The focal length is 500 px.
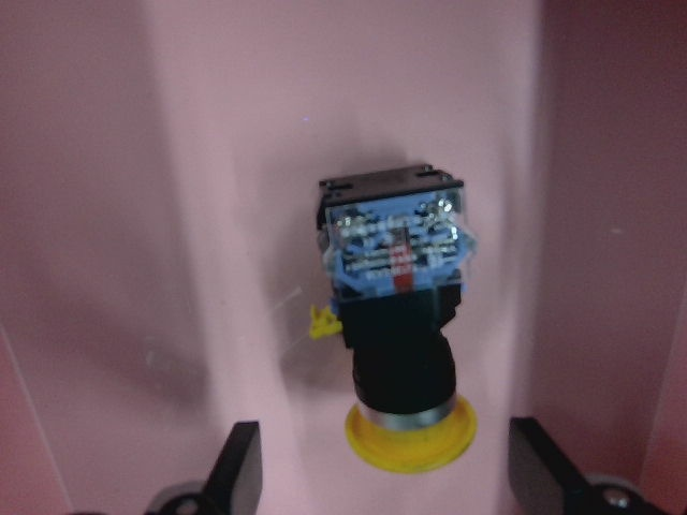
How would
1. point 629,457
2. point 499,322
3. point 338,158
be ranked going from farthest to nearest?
point 629,457 → point 499,322 → point 338,158

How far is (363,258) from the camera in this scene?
11.6 cm

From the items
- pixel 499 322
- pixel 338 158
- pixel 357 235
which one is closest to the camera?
pixel 357 235

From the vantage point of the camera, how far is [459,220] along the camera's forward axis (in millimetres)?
116

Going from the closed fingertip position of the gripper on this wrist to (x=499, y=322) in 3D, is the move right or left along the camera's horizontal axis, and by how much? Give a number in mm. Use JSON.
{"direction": "right", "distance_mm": 38}

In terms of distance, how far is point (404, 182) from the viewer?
0.391ft

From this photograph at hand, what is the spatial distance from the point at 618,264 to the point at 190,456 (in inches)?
6.05

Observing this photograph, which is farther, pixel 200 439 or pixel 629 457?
pixel 629 457

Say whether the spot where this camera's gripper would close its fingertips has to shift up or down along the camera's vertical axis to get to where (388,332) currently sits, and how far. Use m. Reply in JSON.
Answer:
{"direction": "up", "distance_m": 0.040}

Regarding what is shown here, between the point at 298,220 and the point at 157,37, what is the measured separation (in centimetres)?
5.7

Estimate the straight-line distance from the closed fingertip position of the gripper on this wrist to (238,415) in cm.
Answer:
4.7

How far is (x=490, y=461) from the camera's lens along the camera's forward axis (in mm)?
185

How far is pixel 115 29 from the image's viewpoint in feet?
0.383

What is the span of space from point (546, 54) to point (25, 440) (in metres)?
0.188

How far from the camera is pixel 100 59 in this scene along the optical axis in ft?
0.389

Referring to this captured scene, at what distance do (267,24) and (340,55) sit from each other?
0.019 metres

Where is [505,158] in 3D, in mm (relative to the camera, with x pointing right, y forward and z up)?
(45, 140, 28)

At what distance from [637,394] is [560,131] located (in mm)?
106

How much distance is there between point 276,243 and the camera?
0.142 m

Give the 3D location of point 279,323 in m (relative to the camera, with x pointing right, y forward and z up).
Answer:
(-0.020, 0.152, -0.020)

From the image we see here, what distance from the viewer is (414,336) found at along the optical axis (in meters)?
0.126

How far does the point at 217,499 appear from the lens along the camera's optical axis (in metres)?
0.107

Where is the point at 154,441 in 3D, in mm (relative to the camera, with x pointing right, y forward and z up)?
(-62, 163, -60)

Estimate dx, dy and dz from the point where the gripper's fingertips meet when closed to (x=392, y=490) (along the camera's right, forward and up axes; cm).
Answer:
(0.5, 2.5, -2.8)

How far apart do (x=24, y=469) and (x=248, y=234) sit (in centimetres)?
10.2

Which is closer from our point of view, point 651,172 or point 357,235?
point 357,235

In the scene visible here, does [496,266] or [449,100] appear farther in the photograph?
[496,266]
